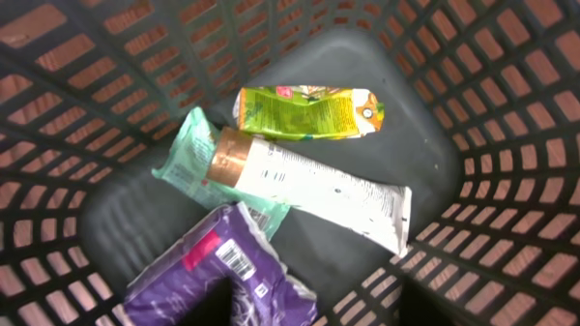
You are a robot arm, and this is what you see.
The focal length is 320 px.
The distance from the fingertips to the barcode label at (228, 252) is seventeen centimetres.
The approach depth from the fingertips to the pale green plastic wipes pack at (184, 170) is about twenty-one centimetres.
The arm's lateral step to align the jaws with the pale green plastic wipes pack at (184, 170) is twelve centimetres to the left.
